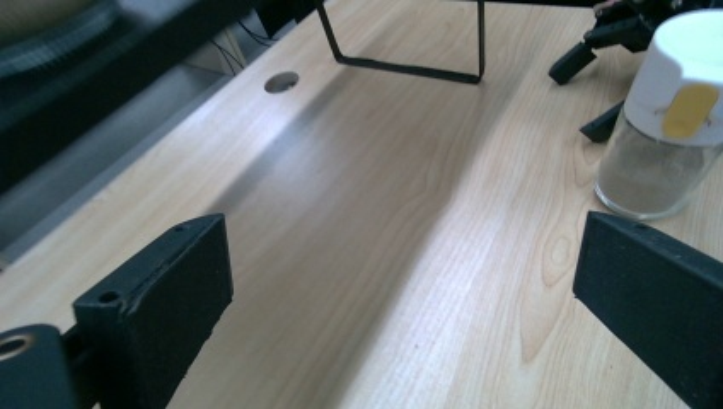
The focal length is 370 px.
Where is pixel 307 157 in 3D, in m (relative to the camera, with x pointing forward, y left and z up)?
(0.366, 0.051, 0.046)

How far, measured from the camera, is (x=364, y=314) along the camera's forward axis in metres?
0.250

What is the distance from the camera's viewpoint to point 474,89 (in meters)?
0.386

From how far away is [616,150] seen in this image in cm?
23.4

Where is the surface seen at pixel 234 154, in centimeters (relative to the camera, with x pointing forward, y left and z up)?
(39.3, 13.4, 5.3)

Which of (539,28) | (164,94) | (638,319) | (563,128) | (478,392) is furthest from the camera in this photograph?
(164,94)

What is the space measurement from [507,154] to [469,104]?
78mm

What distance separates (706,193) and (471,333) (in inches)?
8.02

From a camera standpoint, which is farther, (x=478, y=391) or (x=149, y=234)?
(x=149, y=234)

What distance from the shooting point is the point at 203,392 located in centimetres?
24.0

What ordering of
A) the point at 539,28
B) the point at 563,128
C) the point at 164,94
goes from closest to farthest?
the point at 563,128, the point at 539,28, the point at 164,94

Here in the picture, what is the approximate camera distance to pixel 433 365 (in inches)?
8.83

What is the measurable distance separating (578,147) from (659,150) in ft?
0.355

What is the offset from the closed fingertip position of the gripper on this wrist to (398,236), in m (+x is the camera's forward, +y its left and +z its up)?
(0.173, -0.019, -0.018)

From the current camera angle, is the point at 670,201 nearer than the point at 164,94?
Yes

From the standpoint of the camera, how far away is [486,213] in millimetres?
284

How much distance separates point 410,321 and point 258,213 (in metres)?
0.166

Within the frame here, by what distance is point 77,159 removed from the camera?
169.4 centimetres

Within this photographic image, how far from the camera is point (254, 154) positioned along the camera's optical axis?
387 mm

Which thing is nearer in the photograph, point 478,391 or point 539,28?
point 478,391

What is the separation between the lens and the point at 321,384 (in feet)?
0.749

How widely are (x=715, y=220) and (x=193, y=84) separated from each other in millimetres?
2124

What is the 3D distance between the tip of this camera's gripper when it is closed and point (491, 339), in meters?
0.155

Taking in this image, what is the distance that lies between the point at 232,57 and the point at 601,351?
1872 millimetres

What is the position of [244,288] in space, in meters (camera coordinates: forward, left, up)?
(0.283, 0.088, -0.065)

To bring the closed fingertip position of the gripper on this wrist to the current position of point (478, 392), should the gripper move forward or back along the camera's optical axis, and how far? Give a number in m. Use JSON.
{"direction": "forward", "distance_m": 0.098}

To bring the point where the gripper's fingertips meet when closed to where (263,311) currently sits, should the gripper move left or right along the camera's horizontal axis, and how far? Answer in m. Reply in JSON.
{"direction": "left", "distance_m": 0.081}
